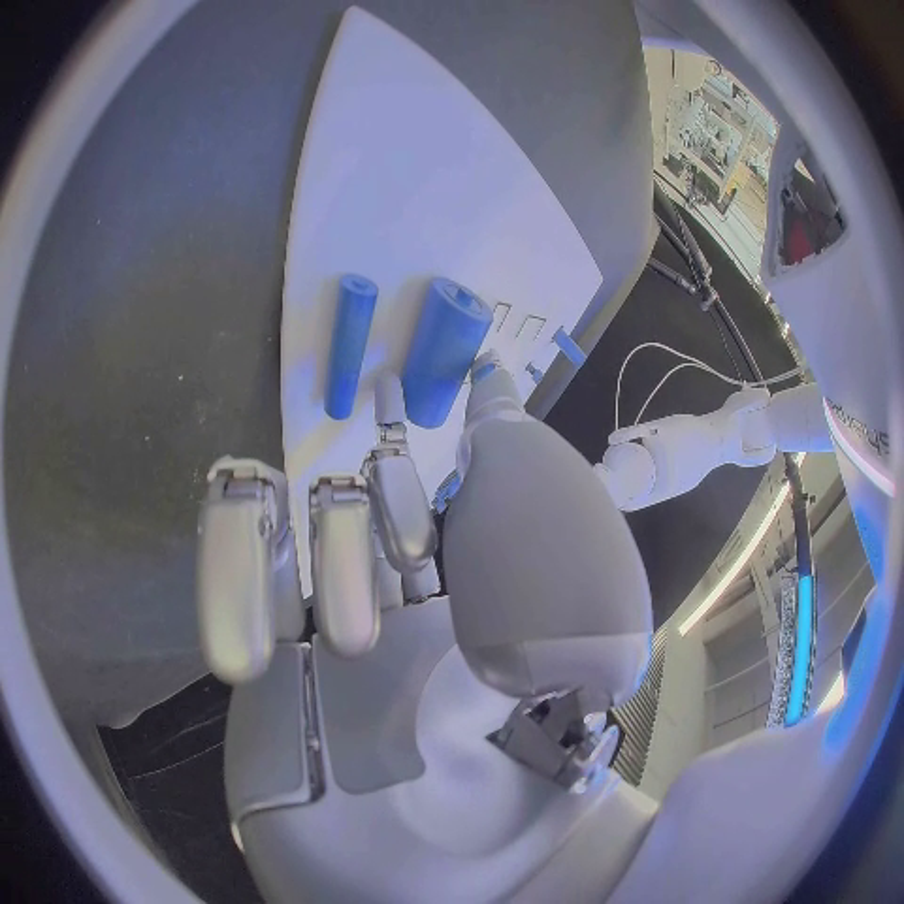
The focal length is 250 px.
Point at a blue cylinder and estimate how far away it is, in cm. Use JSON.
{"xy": [356, 306], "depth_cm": 8.3}
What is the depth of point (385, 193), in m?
0.070
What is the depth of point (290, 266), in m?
0.069
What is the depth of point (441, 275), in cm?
11.3
